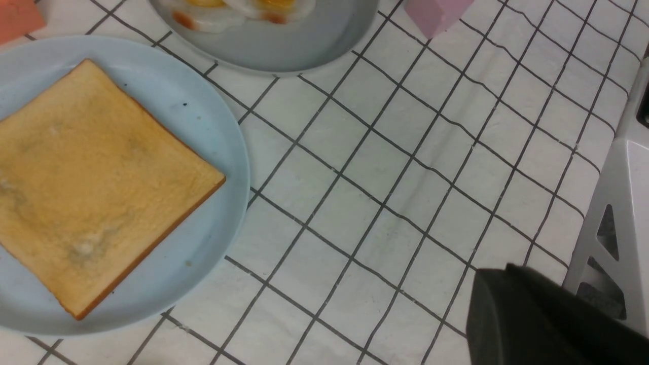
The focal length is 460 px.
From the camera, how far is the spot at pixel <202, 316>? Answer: ~28.5cm.
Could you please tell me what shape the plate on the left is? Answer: Round
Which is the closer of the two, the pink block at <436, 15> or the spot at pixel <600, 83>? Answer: The pink block at <436, 15>.
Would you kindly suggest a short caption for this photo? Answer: Toast and fried eggs on a checked cloth
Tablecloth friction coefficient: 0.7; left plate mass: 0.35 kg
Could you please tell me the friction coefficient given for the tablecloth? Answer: 0.7
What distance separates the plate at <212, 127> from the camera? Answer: ~31.8cm.
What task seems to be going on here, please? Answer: Possibly arranging a breakfast
